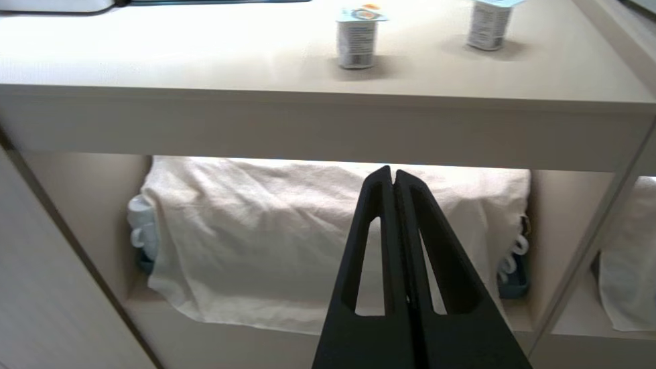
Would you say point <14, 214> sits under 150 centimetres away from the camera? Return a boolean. True
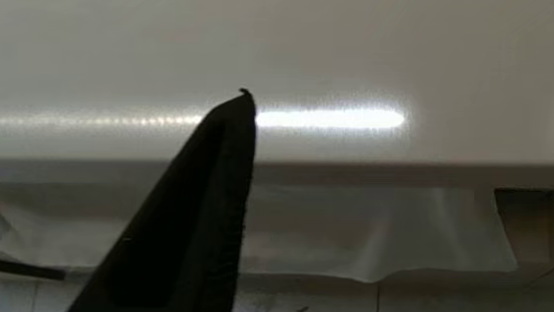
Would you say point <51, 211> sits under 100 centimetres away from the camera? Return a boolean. True
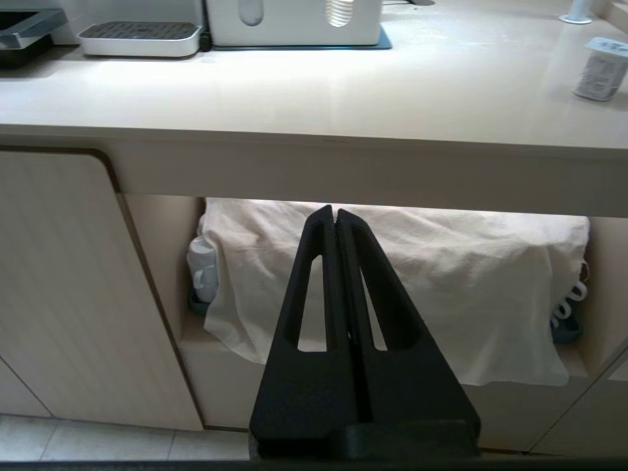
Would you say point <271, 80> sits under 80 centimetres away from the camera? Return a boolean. True
